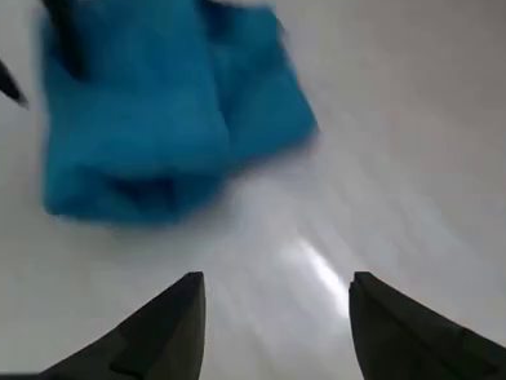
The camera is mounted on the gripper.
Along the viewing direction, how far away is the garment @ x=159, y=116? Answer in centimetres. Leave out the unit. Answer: 22.9
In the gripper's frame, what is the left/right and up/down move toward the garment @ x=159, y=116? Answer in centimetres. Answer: left: 5.3, up: 2.9
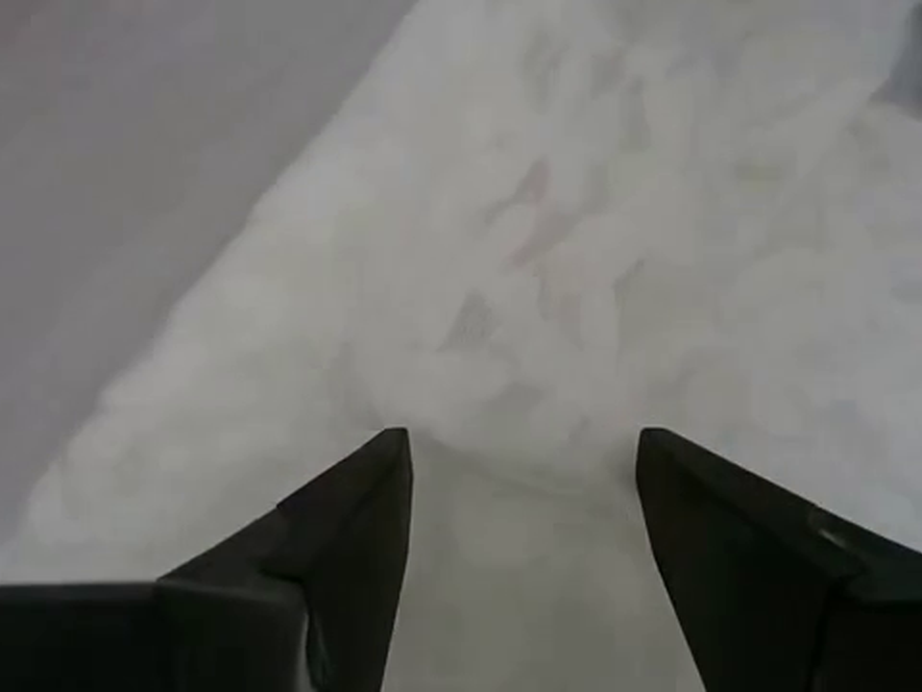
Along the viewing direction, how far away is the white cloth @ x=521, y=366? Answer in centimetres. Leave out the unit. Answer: 14.0
